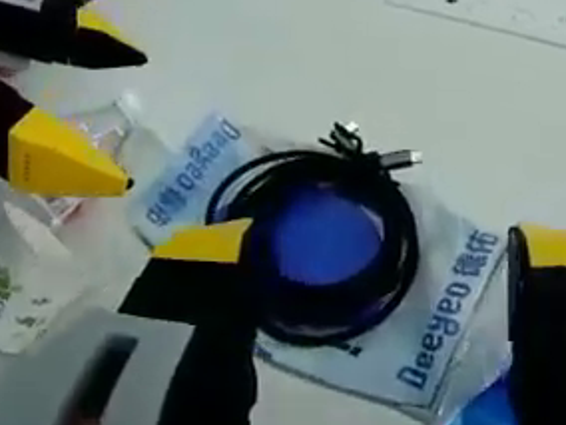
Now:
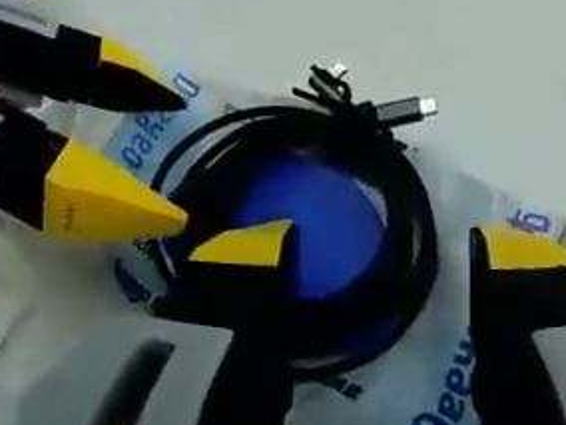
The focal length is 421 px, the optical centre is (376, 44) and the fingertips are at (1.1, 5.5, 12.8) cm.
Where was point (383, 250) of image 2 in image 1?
[380, 254]
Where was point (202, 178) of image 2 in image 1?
[246, 200]
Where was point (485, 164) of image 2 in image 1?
[455, 200]
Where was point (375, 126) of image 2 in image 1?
[378, 168]
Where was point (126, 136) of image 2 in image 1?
[181, 165]
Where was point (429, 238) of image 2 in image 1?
[412, 249]
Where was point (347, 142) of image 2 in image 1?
[356, 179]
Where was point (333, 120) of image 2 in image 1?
[347, 163]
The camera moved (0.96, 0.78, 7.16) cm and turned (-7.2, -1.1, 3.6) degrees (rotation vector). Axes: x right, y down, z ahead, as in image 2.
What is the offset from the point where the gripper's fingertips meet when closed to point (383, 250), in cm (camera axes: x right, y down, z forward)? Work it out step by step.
Match in image 1: (380, 254)
Lens distortion: too large to triangulate
Depth ≈ 13.5 cm
Right of the camera ≈ 0.2 cm
Down from the camera ≈ 7.2 cm
Offset = (right, down, depth) - fingertips = (0.2, 7.2, 13.5) - (1.1, 5.5, 12.8) = (-0.9, 1.7, 0.7) cm
Would closing now pinch that exact spot? maybe
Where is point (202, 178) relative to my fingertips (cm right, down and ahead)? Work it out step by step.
Match in image 1: (246, 200)
Lens distortion: too large to triangulate
Depth ≈ 16.1 cm
Right of the camera ≈ -7.4 cm
Down from the camera ≈ 5.7 cm
Offset = (right, down, depth) - fingertips = (-7.4, 5.7, 16.1) - (1.1, 5.5, 12.8) = (-8.5, 0.2, 3.3) cm
Would closing now pinch that exact spot? no
